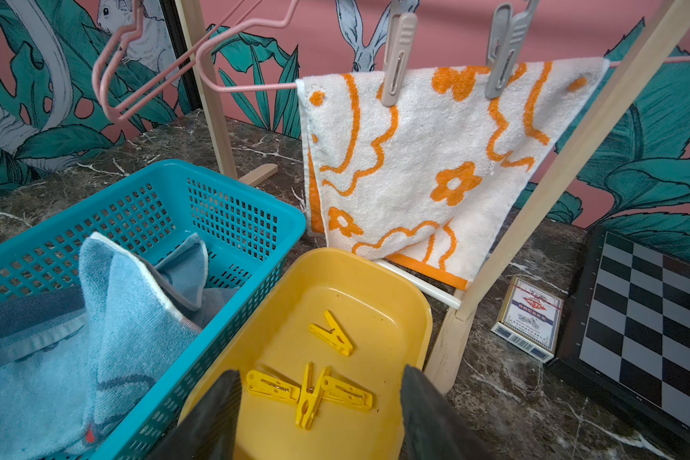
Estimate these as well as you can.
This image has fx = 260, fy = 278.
Q1. From the middle of the image, which direction, right or left, should a sideways sweep go so that it meets the pale clothespin at x=508, y=32 on its way to the border?
A1. Right.

Q2. Is the pale clothespin at x=508, y=32 neither right of the centre nor in the exact middle of the photo?
A2. No.

